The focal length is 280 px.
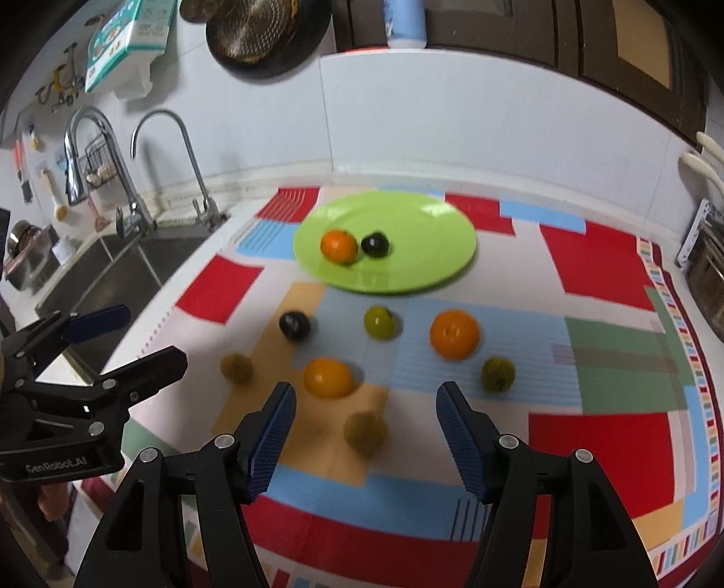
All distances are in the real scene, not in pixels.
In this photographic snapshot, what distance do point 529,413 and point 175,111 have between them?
2.430 ft

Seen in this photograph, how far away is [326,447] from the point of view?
6.93 inches

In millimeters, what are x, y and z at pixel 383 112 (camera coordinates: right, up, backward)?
(25, 291, -333)

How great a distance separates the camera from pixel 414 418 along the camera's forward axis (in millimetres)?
187

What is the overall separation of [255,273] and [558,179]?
18.14 inches

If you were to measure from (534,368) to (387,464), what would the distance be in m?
0.144

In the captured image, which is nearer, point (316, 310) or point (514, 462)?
point (514, 462)

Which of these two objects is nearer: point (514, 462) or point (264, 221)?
point (514, 462)

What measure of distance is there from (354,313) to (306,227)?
151 millimetres

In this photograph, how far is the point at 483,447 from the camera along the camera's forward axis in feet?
0.234

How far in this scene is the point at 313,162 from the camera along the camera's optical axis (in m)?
0.423

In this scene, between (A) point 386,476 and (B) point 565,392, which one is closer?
(A) point 386,476

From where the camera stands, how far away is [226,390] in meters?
0.210

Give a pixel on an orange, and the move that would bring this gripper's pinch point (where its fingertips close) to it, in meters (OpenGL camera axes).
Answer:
(328, 377), offset (-0.027, -0.010, -0.058)

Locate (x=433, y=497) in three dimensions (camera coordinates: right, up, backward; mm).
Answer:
(43, -120, -146)

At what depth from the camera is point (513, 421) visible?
0.174 meters

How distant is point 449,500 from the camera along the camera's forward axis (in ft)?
0.471

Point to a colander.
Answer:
[267,26]

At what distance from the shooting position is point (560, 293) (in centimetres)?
25.6
